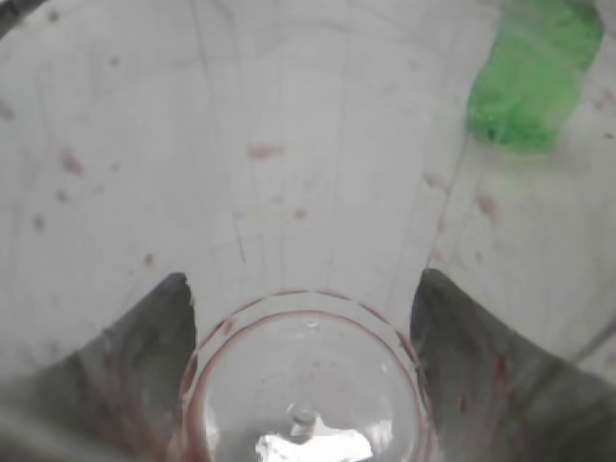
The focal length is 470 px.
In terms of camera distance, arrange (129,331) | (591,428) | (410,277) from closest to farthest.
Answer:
(591,428) → (129,331) → (410,277)

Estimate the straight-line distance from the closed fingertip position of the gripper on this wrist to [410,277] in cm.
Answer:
5.8

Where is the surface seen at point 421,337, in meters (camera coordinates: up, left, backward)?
(-0.030, -0.027, -0.116)

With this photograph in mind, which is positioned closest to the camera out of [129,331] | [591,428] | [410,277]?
[591,428]

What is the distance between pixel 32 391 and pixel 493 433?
0.073 meters

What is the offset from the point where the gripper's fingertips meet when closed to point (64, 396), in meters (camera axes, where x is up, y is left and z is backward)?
(-0.001, 0.034, 0.052)

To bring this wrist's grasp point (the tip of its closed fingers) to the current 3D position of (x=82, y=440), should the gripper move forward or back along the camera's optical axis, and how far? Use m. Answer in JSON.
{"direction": "back", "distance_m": 0.060}

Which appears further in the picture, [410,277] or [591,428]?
[410,277]

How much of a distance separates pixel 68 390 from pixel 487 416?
0.068 m

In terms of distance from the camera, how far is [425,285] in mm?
113

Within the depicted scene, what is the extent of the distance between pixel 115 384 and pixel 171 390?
31mm

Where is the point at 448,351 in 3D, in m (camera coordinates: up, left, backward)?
(-0.029, -0.029, -0.098)

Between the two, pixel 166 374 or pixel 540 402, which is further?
pixel 166 374

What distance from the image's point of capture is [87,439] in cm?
6.3

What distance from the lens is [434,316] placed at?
10.5cm

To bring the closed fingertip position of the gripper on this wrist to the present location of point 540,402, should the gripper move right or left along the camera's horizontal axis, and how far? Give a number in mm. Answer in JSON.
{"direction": "right", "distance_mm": 34}

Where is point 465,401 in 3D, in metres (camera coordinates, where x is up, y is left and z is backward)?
(-0.036, -0.030, -0.091)

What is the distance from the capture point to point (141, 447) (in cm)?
8.5

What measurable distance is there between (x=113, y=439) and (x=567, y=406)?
0.216ft

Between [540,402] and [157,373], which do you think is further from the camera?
[157,373]

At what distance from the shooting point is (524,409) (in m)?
0.070

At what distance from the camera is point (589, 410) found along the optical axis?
6.5 centimetres

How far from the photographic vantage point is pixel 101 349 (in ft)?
0.273

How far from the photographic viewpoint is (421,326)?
115 millimetres

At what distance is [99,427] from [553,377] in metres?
0.069

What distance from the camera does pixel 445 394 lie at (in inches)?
3.99
